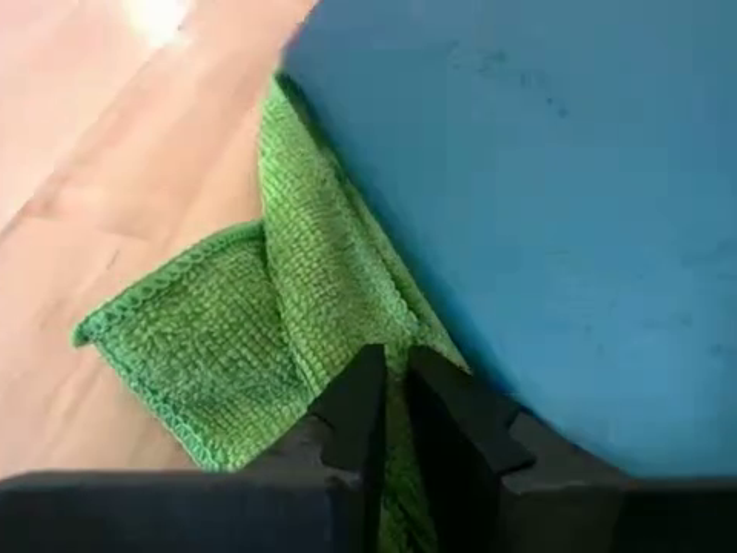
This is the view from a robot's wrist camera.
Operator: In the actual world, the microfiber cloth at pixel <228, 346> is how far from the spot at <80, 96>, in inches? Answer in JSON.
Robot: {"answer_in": 4.9}
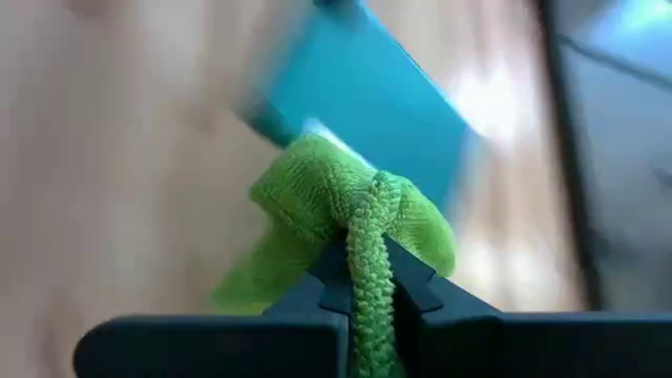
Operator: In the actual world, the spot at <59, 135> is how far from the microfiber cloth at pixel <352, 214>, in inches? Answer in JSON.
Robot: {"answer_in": 10.7}
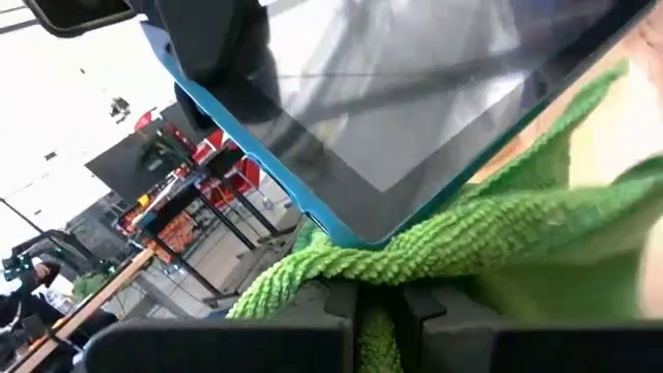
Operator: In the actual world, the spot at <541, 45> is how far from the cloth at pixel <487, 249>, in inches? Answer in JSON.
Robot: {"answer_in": 3.4}
